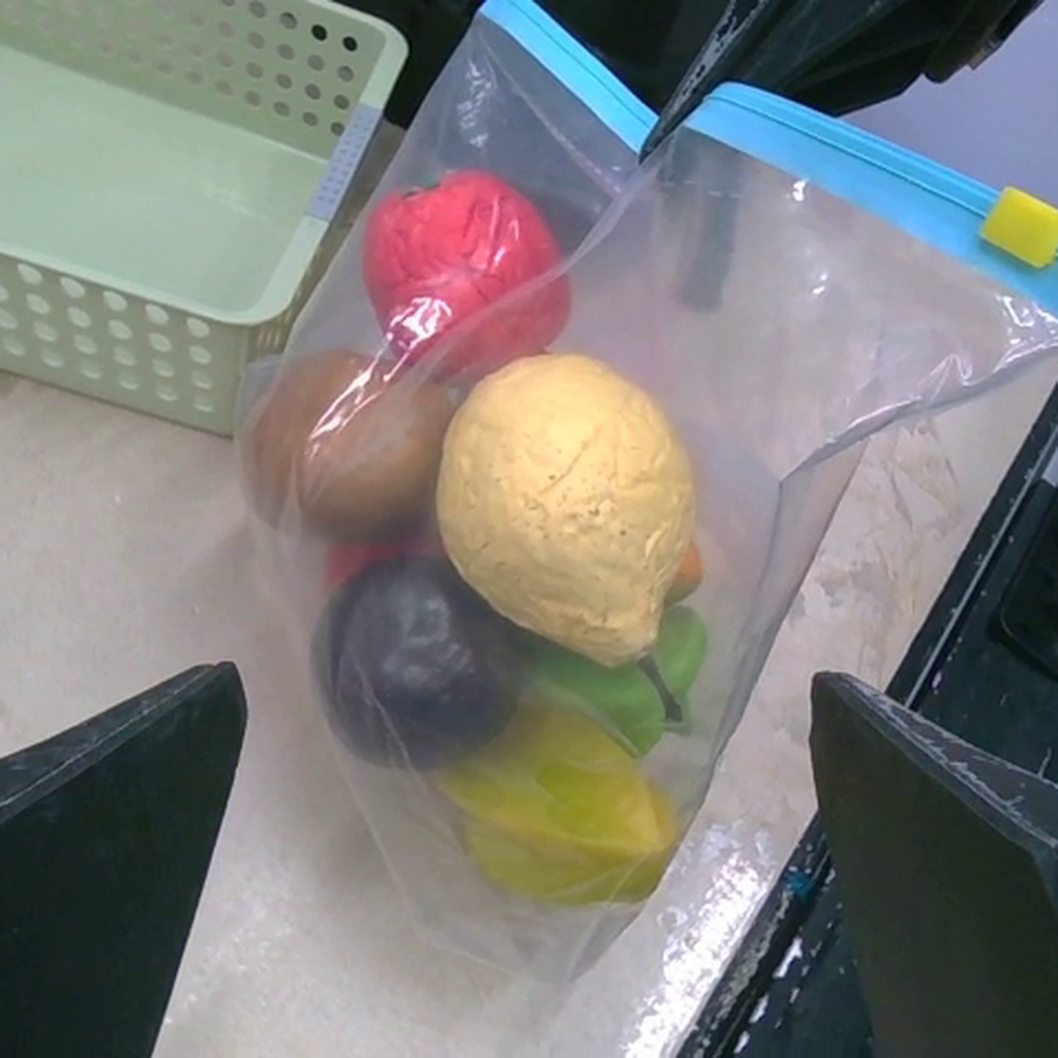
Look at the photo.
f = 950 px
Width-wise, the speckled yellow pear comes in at 7.1 centimetres.
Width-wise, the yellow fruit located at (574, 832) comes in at 5.5 centimetres.
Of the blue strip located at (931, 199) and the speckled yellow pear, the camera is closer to the blue strip.
